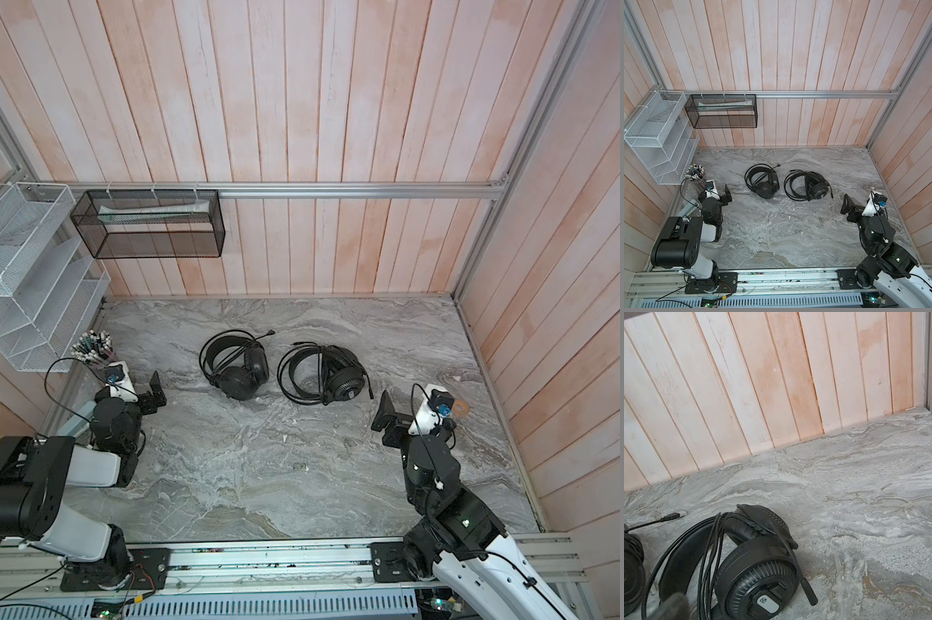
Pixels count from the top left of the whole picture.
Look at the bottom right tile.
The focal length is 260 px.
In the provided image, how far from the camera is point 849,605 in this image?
0.317 meters

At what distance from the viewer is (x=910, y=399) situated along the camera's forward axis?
2.045ft

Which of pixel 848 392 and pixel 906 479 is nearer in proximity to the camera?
pixel 906 479

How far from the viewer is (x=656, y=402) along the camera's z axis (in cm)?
64.2

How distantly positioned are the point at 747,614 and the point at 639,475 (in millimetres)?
567

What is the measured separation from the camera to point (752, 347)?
574 millimetres

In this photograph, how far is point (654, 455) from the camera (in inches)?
28.02

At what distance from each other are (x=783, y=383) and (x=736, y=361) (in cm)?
11.1

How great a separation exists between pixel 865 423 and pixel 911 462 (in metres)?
0.186

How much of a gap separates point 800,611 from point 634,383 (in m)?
0.566

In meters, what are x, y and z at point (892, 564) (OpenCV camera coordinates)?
(0.155, 0.124, 0.334)

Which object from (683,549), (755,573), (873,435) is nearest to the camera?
(755,573)

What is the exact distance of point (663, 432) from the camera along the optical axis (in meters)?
0.680

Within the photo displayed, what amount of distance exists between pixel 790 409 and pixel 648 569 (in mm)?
421

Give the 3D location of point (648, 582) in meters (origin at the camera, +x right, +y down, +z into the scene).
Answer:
(-0.186, 0.160, 0.414)

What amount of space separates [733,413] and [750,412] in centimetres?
4.1

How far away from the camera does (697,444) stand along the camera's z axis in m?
0.696

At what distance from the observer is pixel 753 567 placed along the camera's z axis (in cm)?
29.0

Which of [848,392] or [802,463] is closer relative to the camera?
[802,463]

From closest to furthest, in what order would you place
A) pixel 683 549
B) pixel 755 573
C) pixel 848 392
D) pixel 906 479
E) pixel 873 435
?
pixel 755 573 → pixel 683 549 → pixel 906 479 → pixel 873 435 → pixel 848 392

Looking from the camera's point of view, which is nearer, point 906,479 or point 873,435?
point 906,479

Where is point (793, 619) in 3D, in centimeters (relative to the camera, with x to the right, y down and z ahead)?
(2.1, 18.0, 33.0)

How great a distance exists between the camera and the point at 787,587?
0.306 metres
